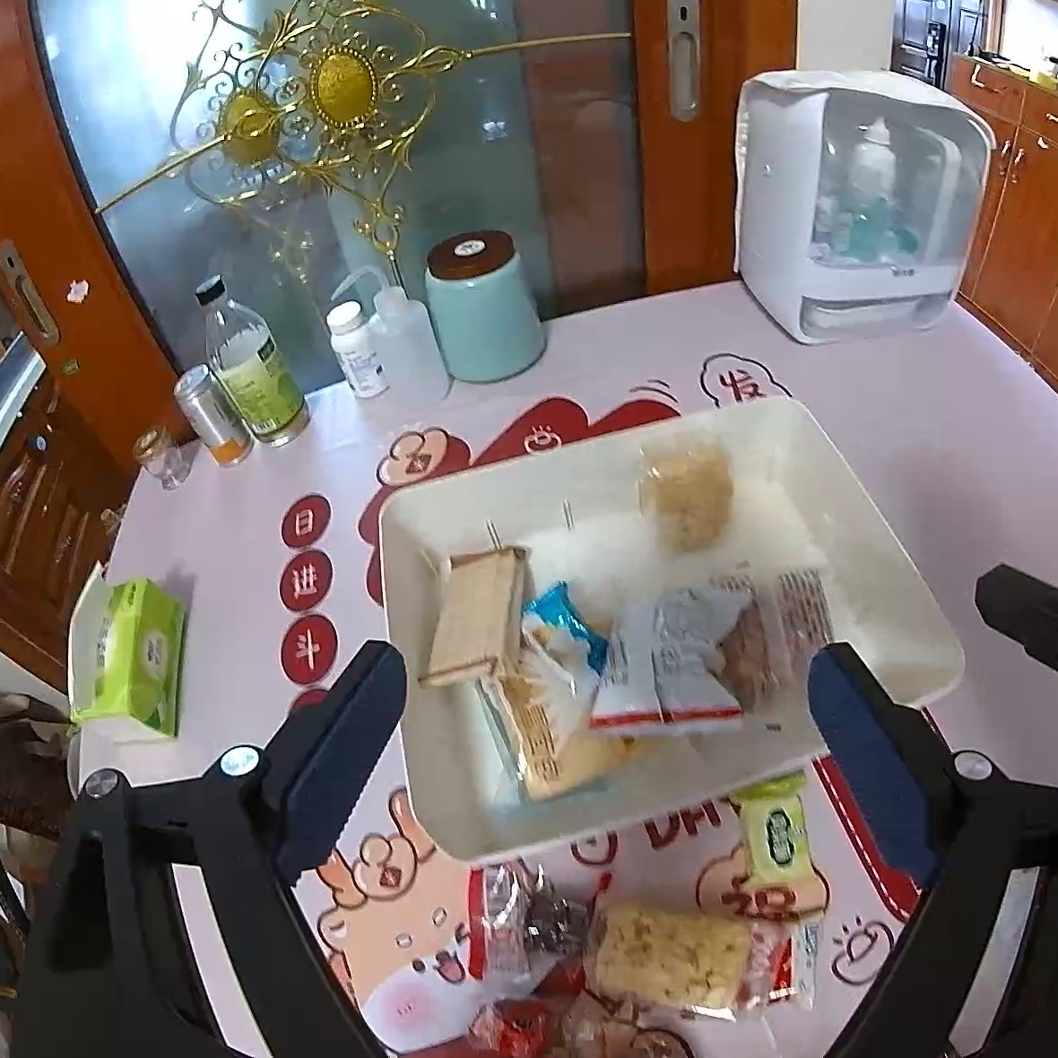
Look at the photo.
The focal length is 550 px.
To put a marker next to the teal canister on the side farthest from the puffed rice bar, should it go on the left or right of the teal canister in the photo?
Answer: left
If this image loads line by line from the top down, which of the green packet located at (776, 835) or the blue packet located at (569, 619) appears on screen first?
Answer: the blue packet
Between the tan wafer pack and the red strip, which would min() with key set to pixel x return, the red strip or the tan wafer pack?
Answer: the tan wafer pack
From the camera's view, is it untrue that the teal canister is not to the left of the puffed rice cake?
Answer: yes
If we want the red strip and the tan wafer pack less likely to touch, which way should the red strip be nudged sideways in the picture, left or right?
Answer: right
